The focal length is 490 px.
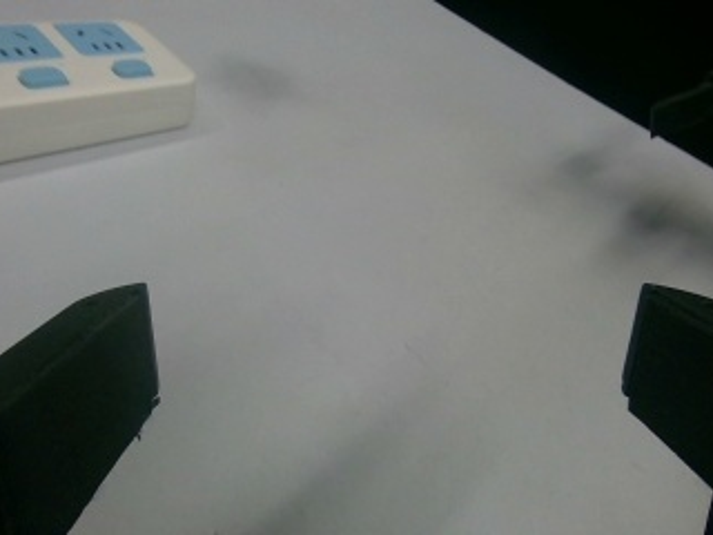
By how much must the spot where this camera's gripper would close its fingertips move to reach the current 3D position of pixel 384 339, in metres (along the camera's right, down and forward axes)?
(0.005, 0.024, 0.100)

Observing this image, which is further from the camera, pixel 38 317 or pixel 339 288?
pixel 339 288

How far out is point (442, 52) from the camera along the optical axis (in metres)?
0.494

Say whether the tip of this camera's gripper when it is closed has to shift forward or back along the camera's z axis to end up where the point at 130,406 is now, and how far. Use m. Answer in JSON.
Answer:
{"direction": "back", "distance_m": 0.038}

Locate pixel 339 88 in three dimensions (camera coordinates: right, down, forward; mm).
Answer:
(-13, -136, 368)

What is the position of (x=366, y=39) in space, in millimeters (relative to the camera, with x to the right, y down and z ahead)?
(9, -214, 453)

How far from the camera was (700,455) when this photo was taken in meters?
0.073

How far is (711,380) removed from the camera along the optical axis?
0.071 meters

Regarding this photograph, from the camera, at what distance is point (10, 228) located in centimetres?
18.9

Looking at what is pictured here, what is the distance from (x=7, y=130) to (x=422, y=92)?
30.7cm

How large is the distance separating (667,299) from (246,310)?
156 millimetres

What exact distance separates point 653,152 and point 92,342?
0.561 m

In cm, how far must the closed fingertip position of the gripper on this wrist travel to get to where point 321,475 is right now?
8.3

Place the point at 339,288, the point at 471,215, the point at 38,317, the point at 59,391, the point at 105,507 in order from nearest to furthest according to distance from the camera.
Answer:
the point at 59,391, the point at 105,507, the point at 38,317, the point at 339,288, the point at 471,215

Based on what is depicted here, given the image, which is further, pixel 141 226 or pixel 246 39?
pixel 246 39

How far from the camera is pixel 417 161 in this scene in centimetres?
33.0

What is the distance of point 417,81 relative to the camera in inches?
16.71

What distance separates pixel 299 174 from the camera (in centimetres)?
27.6

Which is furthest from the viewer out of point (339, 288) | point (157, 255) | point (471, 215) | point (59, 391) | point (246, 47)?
point (246, 47)

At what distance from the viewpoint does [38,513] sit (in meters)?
0.057

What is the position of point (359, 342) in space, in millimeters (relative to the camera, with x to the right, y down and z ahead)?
(1, 32, 209)

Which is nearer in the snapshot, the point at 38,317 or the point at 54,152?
the point at 38,317

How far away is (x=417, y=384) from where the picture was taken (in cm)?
20.4

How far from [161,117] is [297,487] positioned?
19.6cm

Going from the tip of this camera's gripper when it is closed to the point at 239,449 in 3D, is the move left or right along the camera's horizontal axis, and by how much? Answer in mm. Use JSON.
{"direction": "left", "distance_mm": 46}

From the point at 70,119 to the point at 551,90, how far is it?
0.475 meters

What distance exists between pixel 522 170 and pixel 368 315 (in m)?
0.216
